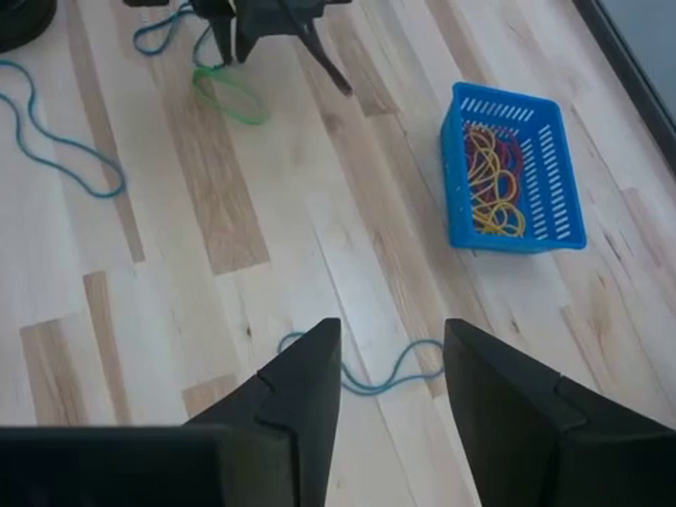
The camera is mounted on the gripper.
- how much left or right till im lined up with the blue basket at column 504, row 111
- Close to 13.8 cm right.
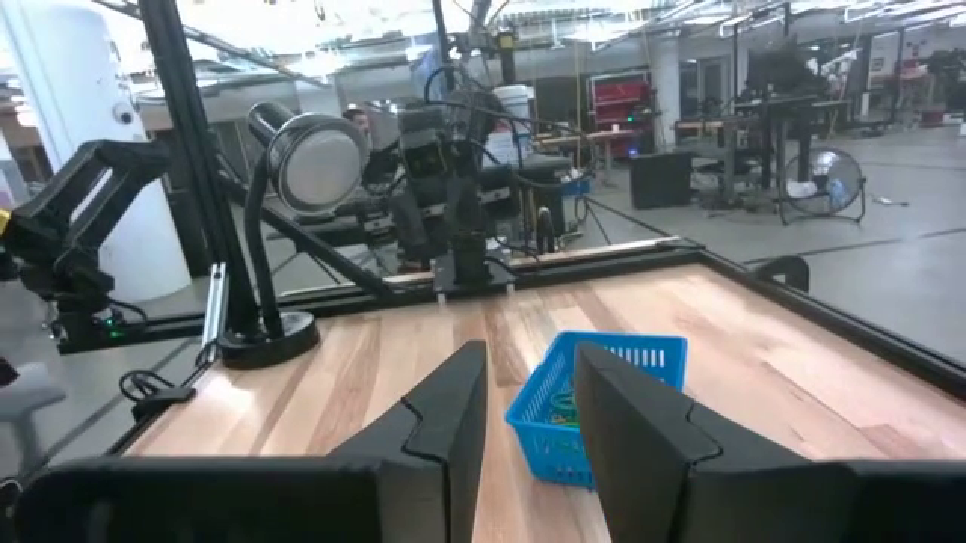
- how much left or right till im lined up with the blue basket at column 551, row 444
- Close to 3.5 cm right.
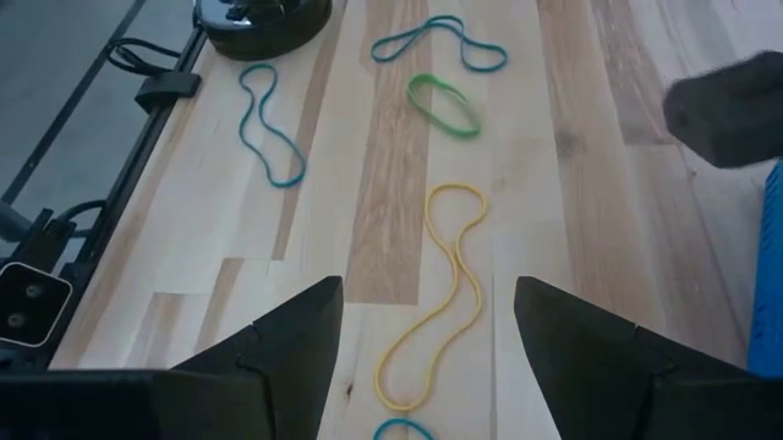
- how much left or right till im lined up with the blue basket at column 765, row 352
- Close to 15.5 cm right.
